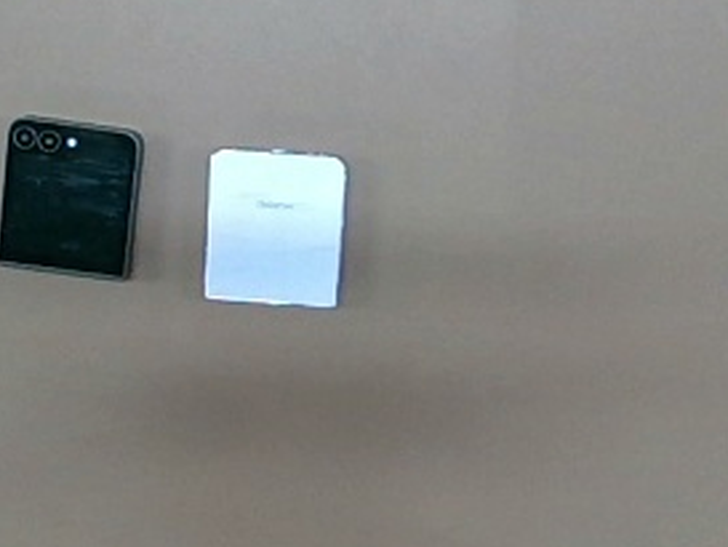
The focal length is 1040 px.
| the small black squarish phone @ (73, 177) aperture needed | 2.8 inches. |
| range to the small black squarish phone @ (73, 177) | 22.4 inches. |
